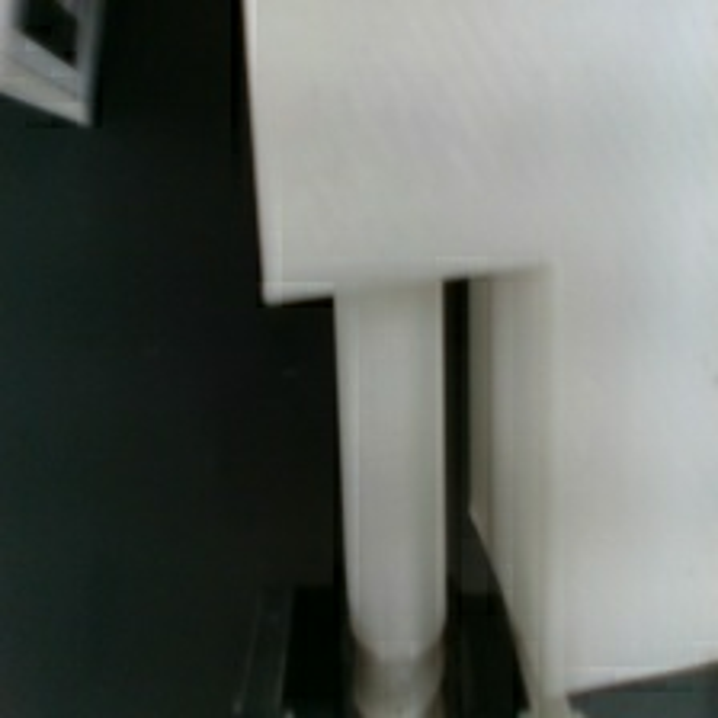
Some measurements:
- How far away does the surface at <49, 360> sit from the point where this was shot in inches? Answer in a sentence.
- Measured from the camera, the surface at <49, 360> is 4.0 inches away.
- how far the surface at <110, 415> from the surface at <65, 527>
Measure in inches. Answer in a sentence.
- The straight-line distance between the surface at <110, 415> and the surface at <65, 527> is 0.6 inches.
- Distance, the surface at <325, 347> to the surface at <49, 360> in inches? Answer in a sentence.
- Going straight from the surface at <325, 347> to the surface at <49, 360> covers 2.2 inches.
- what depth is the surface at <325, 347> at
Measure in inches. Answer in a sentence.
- The image puts the surface at <325, 347> at a depth of 4.2 inches.
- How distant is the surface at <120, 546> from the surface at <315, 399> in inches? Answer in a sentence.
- Between the surface at <315, 399> and the surface at <120, 546>, the distance is 1.7 inches.
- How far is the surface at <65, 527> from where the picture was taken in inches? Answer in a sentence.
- The range from the camera to the surface at <65, 527> is 4.1 inches.
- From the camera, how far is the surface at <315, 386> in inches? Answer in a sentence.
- Looking through the camera, the surface at <315, 386> is about 4.2 inches away.
